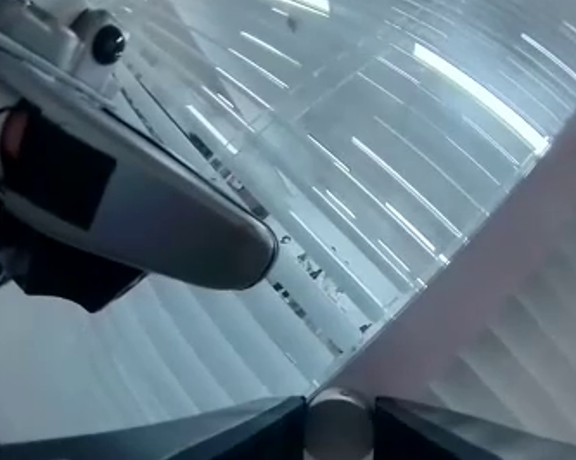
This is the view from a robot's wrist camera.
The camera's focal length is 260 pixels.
Question: the depth at pixel (371, 445)?
Answer: 3.4 in

Question: nearer the camera? pixel (414, 115) or pixel (552, 325)
Answer: pixel (552, 325)

Question: If you stretched a string from pixel (414, 115) straight to the pale round rod seen at (338, 429), how long would it be?
Answer: 7.8 in

Question: For pixel (308, 403) and pixel (158, 246), which is farther from the camera?
Answer: pixel (308, 403)

Question: What's the distance from my viewpoint to the pale round rod seen at (338, 429)?
Answer: 3.6 in

